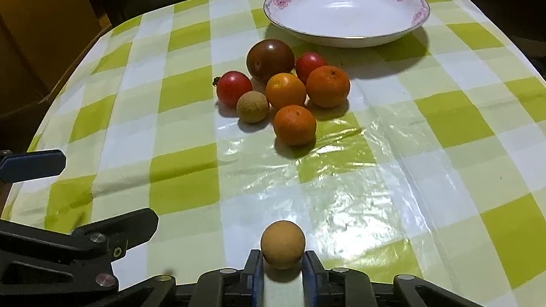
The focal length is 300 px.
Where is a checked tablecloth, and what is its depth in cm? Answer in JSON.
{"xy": [423, 183], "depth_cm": 18.6}
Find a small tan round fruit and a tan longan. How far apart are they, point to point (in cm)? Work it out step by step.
Small tan round fruit: pixel (283, 245), depth ≈ 14.4 cm
Tan longan: pixel (253, 107), depth ≈ 22.3 cm
Gap in the image plane ≈ 9.2 cm
Depth gap = 22.3 − 14.4 = 7.9 cm
Distance = √(gap in the image plane² + depth gap²) = √(9.2² + 7.9²) = 12.1 cm
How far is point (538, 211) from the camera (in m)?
0.16
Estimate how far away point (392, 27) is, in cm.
27.5
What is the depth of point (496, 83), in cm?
22.4
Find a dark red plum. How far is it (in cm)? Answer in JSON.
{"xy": [270, 60], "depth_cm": 23.3}
